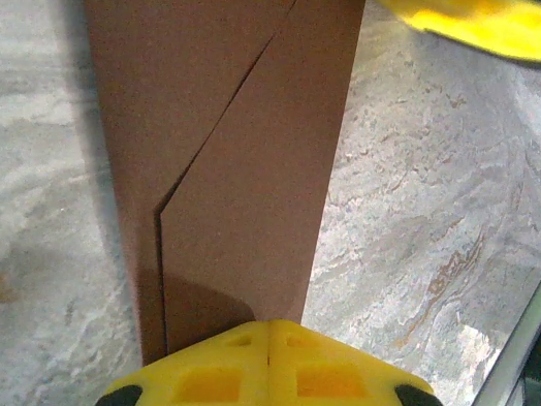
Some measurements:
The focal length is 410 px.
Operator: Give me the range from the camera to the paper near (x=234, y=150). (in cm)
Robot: 8.1 cm
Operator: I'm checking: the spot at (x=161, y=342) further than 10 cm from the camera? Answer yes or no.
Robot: no
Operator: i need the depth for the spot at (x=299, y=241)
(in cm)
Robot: 10.0 cm
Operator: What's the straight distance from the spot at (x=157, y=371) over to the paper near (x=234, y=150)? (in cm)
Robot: 4.3 cm
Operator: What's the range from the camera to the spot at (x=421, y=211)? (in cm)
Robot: 14.3 cm
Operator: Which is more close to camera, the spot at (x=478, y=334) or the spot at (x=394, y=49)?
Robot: the spot at (x=394, y=49)
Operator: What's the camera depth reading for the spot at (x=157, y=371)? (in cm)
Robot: 6.9 cm
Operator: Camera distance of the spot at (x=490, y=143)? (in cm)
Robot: 17.9 cm
